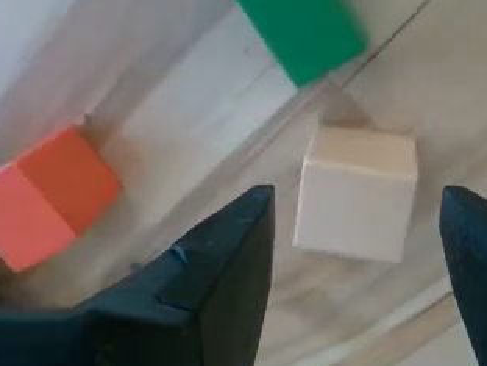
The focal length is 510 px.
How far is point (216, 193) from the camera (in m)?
0.173
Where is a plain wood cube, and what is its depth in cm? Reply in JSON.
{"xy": [359, 163], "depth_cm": 13.9}
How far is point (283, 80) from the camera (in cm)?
15.5
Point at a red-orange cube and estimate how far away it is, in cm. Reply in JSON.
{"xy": [33, 205], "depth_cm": 14.9}
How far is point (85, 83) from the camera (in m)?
0.163
